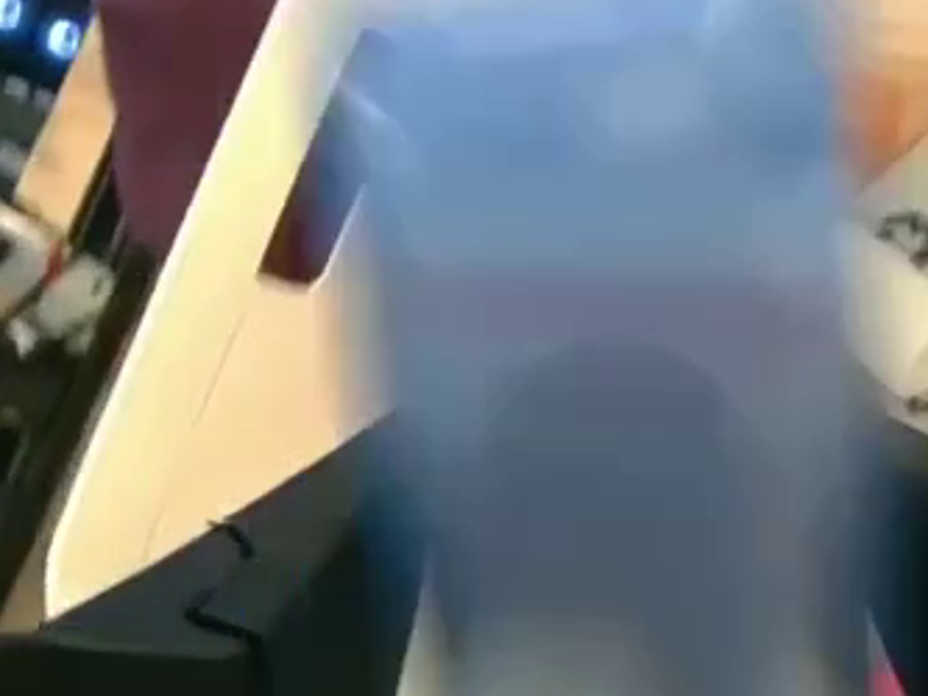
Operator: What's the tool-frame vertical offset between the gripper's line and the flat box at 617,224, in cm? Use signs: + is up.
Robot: +3.4
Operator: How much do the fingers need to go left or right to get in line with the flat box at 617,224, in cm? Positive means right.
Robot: -0.6
